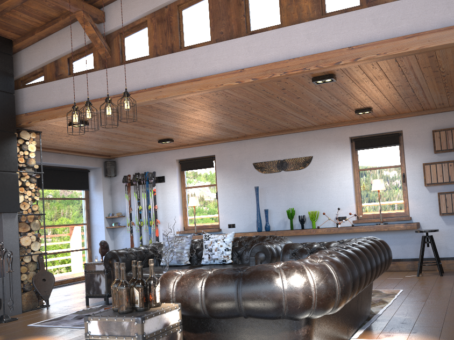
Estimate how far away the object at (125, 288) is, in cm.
275.4
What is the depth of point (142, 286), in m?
2.746
